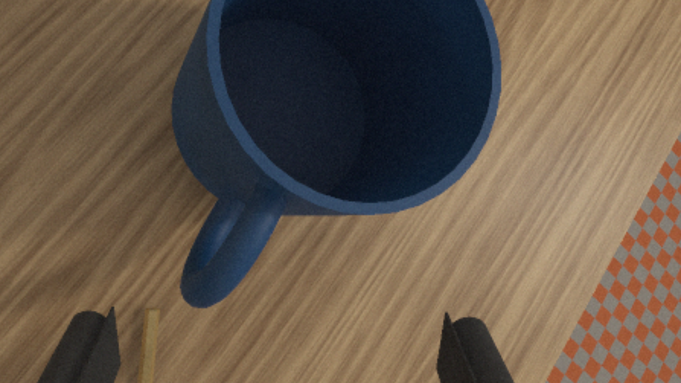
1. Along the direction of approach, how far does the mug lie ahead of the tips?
10.4 cm
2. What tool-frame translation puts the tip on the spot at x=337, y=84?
2.3 cm to the right, 4.4 cm up, 10.4 cm forward
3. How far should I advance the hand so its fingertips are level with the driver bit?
3.3 cm
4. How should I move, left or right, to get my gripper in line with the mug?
right
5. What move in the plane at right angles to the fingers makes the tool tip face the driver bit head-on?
4.8 cm to the left, 3.7 cm down
